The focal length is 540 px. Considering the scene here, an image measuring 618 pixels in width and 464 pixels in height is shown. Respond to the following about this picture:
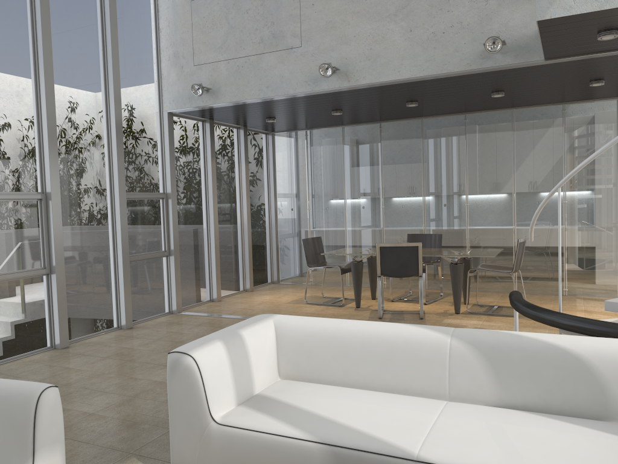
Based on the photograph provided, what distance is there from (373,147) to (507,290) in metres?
3.02

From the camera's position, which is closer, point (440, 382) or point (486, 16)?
point (440, 382)

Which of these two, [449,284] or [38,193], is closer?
[38,193]

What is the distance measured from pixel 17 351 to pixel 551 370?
485cm

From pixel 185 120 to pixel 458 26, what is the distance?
12.9ft

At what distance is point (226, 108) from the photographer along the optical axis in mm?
6986

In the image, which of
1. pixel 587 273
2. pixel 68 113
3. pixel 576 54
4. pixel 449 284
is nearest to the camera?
pixel 576 54

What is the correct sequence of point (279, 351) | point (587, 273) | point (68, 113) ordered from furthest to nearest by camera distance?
point (587, 273) → point (68, 113) → point (279, 351)

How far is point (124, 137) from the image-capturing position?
652 cm

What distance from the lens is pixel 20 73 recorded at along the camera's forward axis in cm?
529

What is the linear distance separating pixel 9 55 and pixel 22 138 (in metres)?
0.80

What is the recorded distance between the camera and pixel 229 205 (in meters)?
8.51

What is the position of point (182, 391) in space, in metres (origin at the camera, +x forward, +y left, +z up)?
(2.69, 0.63, -0.80)

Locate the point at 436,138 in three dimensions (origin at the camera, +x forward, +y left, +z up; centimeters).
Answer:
(826, -196, 145)

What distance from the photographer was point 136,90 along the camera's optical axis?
670 centimetres

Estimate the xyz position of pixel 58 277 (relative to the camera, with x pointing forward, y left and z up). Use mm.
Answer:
(5526, 2589, -470)

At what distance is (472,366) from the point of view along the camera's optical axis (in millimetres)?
2747

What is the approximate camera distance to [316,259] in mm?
7864

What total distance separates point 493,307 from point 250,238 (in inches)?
156

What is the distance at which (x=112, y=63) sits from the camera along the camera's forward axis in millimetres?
6203

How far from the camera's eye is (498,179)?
790 centimetres

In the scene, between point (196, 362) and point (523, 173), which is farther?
point (523, 173)

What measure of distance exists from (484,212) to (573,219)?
47.0 inches
